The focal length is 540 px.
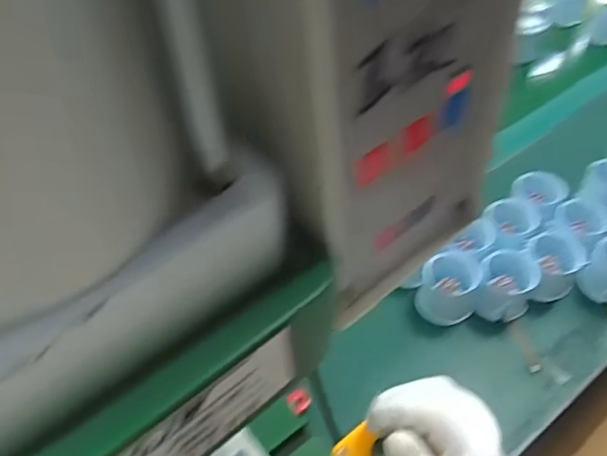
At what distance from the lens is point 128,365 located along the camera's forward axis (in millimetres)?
144

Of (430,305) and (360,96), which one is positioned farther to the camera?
(430,305)

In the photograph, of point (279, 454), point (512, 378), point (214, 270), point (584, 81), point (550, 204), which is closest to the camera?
point (214, 270)

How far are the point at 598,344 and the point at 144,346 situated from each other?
0.507m

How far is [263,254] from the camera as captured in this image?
155 mm

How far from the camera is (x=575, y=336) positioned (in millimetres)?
525

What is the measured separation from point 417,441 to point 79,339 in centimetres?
29.0

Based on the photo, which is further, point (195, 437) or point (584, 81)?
point (584, 81)

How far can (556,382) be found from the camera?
0.499 meters

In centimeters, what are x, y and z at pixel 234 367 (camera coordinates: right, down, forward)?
(-1.9, 3.8, 14.7)

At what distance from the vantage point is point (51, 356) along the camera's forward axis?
0.426ft

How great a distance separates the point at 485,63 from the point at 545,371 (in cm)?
42.1

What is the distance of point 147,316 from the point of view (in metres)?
0.145

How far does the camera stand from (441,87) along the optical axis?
0.164 metres

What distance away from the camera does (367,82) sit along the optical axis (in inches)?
5.48

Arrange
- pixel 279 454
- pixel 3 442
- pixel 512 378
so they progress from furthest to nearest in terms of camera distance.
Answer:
pixel 512 378, pixel 279 454, pixel 3 442

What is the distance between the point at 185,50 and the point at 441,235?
0.144 meters

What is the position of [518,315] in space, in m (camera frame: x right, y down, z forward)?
(0.219, 0.089, 0.542)

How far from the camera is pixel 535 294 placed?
0.553 metres

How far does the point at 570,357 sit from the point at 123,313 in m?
0.487

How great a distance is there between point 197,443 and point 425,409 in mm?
249

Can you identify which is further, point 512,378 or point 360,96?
point 512,378

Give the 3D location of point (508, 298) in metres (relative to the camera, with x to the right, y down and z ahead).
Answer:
(0.208, 0.071, 0.541)
